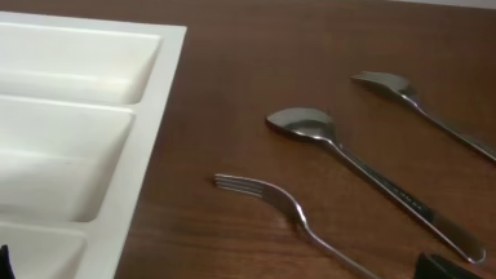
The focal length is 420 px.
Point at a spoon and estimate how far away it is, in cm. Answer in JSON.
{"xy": [299, 122], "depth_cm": 35.6}
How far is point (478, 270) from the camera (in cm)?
26.4
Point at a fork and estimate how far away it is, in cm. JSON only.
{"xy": [388, 83], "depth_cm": 40.3}
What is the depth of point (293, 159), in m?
0.335
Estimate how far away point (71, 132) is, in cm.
30.9
